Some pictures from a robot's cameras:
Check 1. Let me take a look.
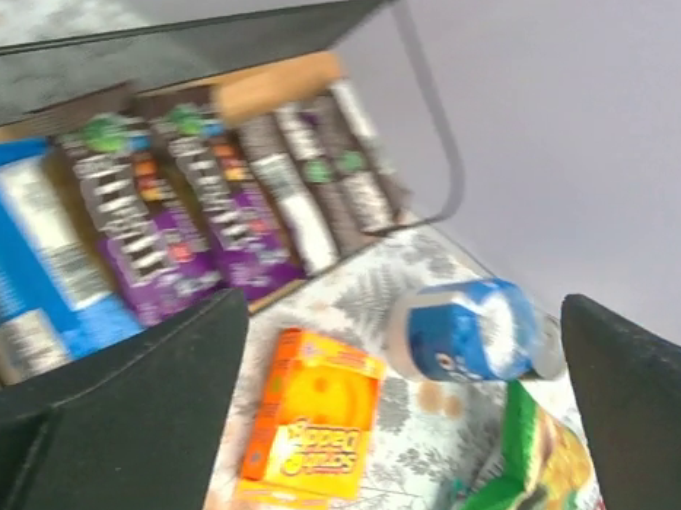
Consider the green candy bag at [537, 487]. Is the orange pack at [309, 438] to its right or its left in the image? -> left
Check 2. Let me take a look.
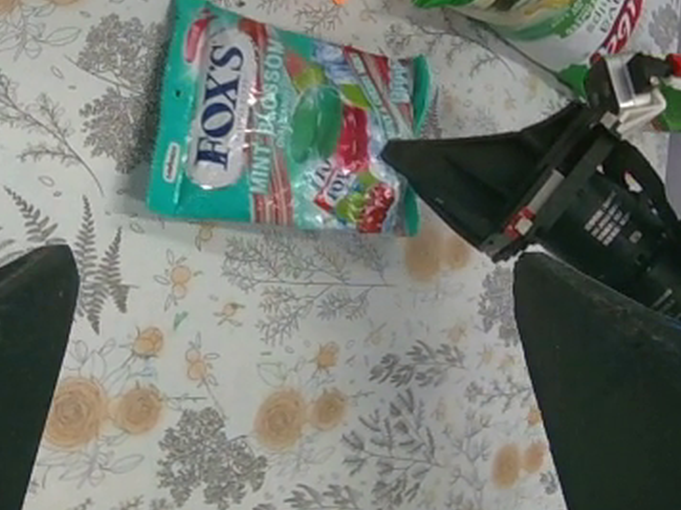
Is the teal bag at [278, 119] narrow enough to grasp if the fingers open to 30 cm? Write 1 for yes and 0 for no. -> 1
